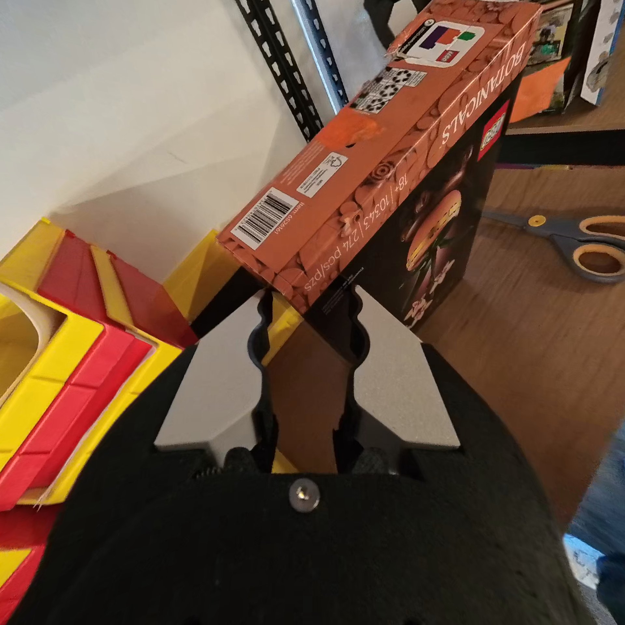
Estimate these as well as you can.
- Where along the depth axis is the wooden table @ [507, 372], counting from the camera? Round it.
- 27 cm, roughly.
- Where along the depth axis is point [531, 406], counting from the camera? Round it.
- 25 cm, roughly.
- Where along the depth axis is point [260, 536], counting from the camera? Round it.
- 5 cm, roughly.
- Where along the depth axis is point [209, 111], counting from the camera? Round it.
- 47 cm, roughly.
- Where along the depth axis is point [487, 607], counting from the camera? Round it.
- 4 cm, roughly.
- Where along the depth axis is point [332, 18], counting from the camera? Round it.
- 53 cm, roughly.
